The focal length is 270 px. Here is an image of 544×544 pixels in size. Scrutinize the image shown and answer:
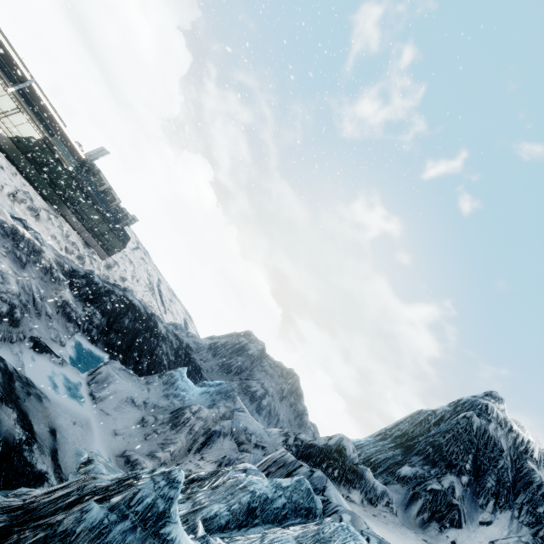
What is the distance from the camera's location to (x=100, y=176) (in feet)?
84.8

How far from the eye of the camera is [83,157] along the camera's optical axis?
83.0 ft

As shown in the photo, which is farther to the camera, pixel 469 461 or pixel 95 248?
pixel 95 248

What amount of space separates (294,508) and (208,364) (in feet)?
99.8

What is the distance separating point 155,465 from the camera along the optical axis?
32.6 ft

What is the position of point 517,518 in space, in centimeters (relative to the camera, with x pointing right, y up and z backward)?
(1294, -1298, -1435)

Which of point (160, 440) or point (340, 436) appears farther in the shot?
point (340, 436)

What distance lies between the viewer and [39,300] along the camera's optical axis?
10.9 metres

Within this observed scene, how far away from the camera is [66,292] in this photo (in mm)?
13375

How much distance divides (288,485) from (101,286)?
1626cm

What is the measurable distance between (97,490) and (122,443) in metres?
8.67

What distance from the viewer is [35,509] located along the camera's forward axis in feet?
10.7

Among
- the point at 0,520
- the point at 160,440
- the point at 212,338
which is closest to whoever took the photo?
the point at 0,520

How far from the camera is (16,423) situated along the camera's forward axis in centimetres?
595

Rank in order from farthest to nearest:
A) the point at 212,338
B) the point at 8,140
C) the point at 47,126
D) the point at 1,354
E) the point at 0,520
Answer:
the point at 212,338 > the point at 47,126 > the point at 8,140 > the point at 1,354 > the point at 0,520

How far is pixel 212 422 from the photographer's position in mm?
12414

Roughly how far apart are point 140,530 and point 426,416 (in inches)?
873

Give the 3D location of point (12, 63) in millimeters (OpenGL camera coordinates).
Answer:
(-18810, 15116, -19703)

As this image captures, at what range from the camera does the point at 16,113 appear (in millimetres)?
19297

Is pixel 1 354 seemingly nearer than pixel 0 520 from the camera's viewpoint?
No

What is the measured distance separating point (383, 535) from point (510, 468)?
10.8m

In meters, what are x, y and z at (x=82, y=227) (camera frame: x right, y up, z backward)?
(-17.56, 4.14, -25.25)

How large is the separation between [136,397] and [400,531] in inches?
534
